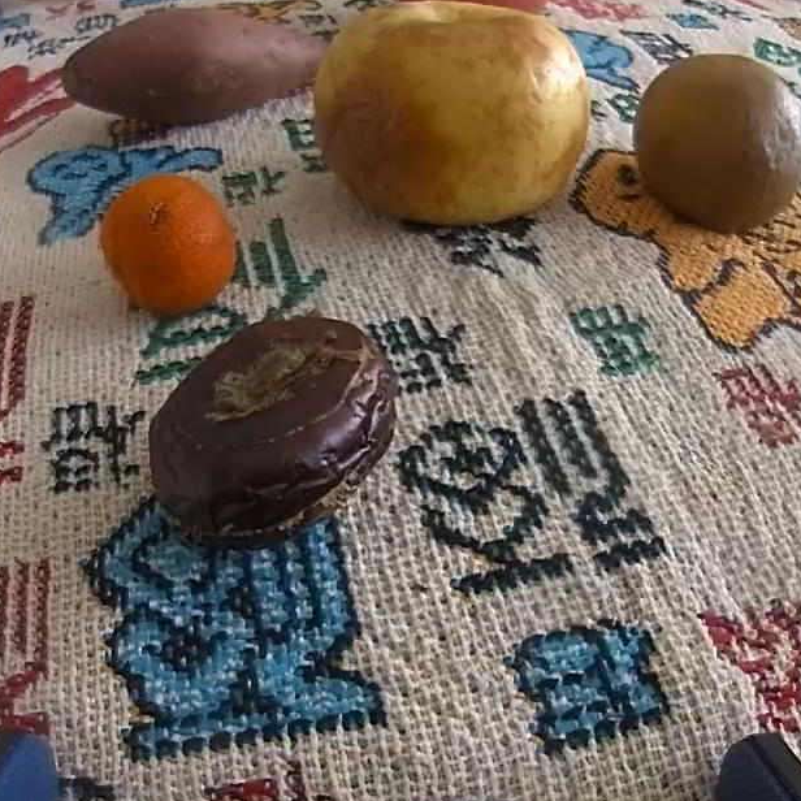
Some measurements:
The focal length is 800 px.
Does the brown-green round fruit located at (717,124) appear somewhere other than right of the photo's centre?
no
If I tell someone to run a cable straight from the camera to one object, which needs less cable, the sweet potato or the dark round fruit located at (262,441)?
the dark round fruit
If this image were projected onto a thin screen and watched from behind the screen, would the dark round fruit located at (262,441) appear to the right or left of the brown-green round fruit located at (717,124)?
right
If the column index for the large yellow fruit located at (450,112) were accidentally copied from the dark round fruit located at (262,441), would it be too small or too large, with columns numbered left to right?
too small
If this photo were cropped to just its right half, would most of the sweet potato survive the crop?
no
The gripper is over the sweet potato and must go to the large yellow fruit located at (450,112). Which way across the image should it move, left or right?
right
